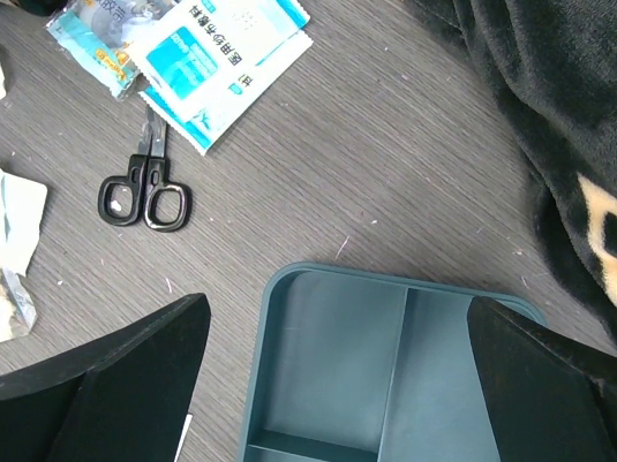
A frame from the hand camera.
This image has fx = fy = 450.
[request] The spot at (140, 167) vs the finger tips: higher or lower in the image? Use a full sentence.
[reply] In the image, the spot at (140, 167) appears higher than the finger tips.
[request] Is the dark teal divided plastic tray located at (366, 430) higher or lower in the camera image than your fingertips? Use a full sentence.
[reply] In the camera image, the dark teal divided plastic tray located at (366, 430) appears lower than the fingertips.
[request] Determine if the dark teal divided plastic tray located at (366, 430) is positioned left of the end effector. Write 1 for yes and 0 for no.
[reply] 0
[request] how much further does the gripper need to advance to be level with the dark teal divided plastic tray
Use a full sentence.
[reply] The approach-axis offset between the TCP and the dark teal divided plastic tray is 1.0 centimetres.
